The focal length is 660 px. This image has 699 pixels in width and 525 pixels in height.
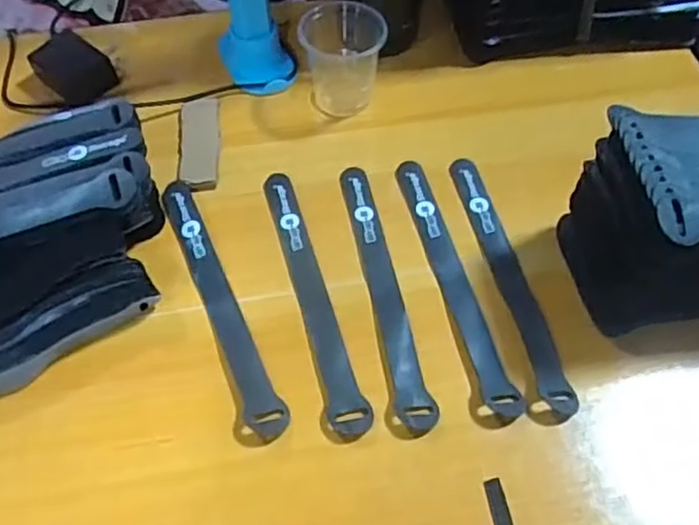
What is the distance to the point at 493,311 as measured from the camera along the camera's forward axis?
0.425 m

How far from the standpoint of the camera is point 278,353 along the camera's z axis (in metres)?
0.409

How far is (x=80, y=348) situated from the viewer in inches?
16.19

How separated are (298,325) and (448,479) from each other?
5.18 inches

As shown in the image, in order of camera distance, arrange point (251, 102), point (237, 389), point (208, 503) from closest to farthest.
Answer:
1. point (208, 503)
2. point (237, 389)
3. point (251, 102)

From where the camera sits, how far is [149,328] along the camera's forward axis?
0.419m

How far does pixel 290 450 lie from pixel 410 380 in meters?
0.082

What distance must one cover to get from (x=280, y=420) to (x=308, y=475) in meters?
0.036

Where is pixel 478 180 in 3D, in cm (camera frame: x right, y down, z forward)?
(9.7, -6.2, 49.4)

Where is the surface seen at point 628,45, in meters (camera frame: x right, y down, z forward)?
(0.269, -0.209, 0.634)

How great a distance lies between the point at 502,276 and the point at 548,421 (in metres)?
0.104

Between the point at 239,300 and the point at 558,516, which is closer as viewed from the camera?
the point at 558,516

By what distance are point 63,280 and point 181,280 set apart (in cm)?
7.3

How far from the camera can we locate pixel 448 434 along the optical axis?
1.241ft

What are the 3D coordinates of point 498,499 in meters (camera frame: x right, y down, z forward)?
(0.082, 0.129, 0.360)

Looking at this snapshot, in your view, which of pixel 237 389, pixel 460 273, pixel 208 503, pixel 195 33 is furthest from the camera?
pixel 195 33

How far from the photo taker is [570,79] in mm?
603

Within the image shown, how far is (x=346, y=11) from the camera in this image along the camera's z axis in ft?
1.697

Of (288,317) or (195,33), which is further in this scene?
(195,33)

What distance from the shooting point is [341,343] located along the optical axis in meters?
0.412

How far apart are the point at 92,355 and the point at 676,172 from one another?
1.172 ft

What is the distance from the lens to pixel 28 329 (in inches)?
15.83

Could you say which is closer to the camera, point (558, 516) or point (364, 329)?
point (558, 516)
